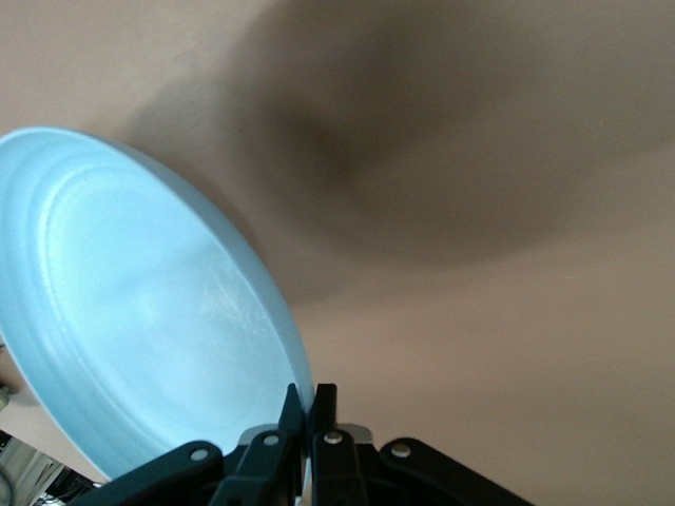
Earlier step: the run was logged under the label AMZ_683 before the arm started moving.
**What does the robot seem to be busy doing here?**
Picking up or moving a dish

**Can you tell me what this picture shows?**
A black gripper holds a light blue round dish by its edge above a plain beige surface, with soft shadows cast nearby.

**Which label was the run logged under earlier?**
AMZ_683

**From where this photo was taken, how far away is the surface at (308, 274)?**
0.346 m

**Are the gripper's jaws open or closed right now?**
The black jaws are closed together on the rim of a dish.

